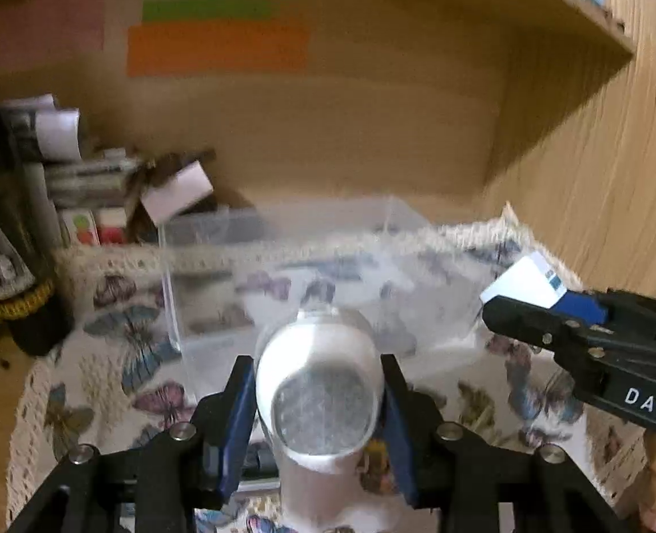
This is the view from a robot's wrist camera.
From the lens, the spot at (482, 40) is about 39.4 centimetres away.
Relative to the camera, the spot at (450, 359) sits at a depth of 29.6 centimetres.
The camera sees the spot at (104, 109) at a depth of 30.5 centimetres.
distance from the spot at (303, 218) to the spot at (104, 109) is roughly 26.1 centimetres
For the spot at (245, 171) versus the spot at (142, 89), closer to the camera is the spot at (142, 89).
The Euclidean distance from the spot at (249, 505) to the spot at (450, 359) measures 21.0 centimetres.
